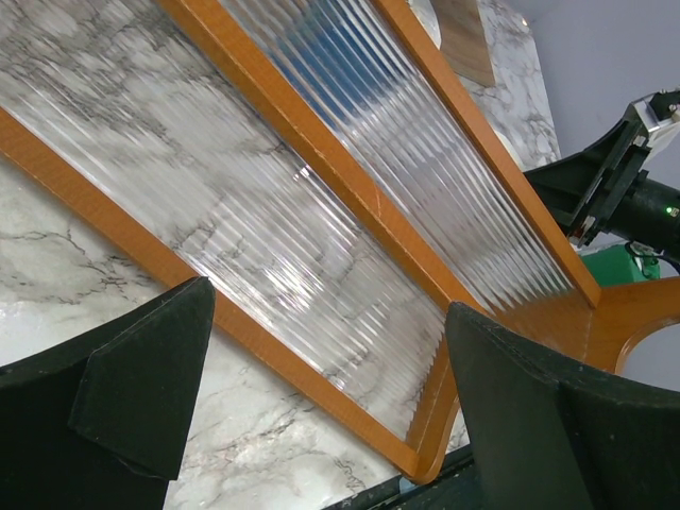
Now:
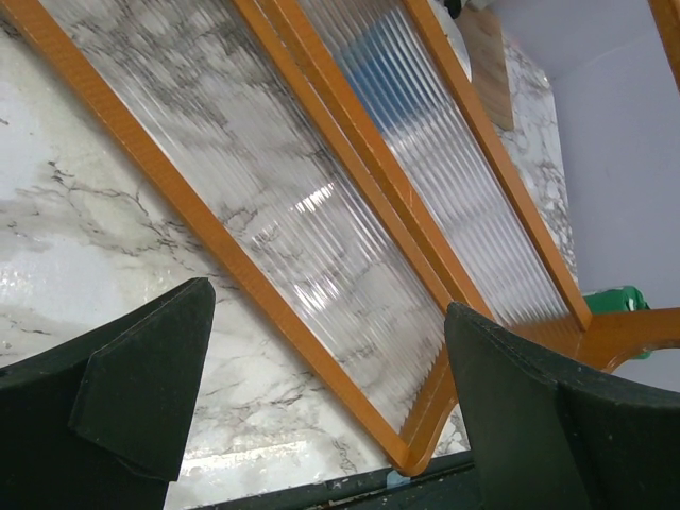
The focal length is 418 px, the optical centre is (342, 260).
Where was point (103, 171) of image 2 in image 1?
[20, 212]
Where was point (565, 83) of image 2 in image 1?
[545, 25]
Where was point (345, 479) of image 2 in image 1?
[354, 496]
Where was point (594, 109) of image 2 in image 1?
[579, 50]
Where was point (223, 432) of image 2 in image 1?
[209, 479]
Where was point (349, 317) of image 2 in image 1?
[334, 324]
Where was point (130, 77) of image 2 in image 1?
[35, 94]
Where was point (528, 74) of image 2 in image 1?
[505, 21]
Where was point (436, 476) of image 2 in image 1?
[451, 471]
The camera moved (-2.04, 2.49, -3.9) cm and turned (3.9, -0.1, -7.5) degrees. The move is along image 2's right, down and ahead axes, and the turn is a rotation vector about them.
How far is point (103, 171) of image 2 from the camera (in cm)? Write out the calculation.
Same point in image 1: (20, 212)
Lens distortion: small
Without the rotation = (20, 212) rotated by (-3.9, 0.1, 7.5) degrees = (31, 200)
Disparity in x = 31 - 103 = -72 px
Pixels from centre = 31 - 342 = -311 px
Depth = (focal length * move right - pixels from centre * move ahead) / disparity = (418 * (-2.04) - (-311) * (-3.9)) / (-72) = (-852.72 - 1212.9) / (-72) = -2065.62 / (-72) = 28.7 cm
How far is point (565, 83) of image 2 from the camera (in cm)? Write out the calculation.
Same point in image 1: (545, 25)
Lens distortion: small
Without the rotation = (545, 25) rotated by (-3.9, 0.1, 7.5) degrees = (565, 88)
Disparity in y = 88 - 83 = 5 px, too small to triangulate
Depth: about 92.1 cm
